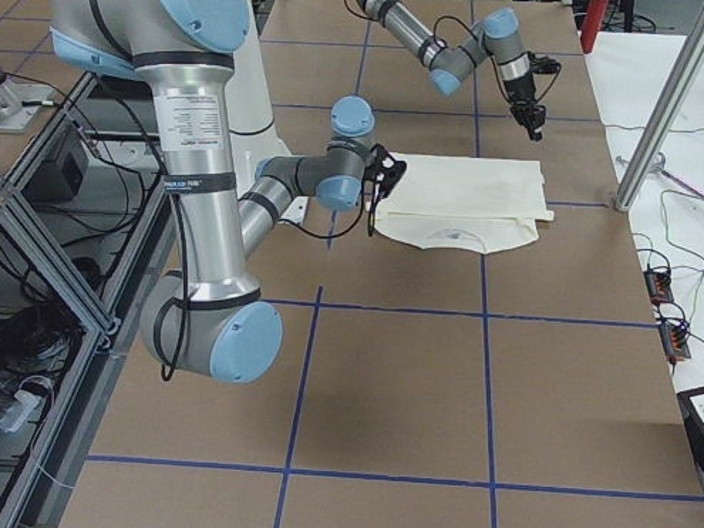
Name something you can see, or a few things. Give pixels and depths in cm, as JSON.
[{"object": "white-tipped reacher grabber stick", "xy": [701, 195], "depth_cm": 158.5}, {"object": "red cylinder", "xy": [596, 12], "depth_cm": 199.0}, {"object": "small orange-black electronics module", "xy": [657, 283], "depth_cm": 138.4}]
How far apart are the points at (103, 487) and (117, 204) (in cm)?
186.5
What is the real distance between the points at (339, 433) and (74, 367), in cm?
140.0
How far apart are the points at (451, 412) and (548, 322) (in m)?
0.34
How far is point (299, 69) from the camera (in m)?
1.85
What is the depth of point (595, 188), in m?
1.50
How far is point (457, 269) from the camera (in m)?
1.32
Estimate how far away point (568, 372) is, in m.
1.15
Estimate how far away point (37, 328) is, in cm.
204.1
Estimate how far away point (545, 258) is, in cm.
134.6
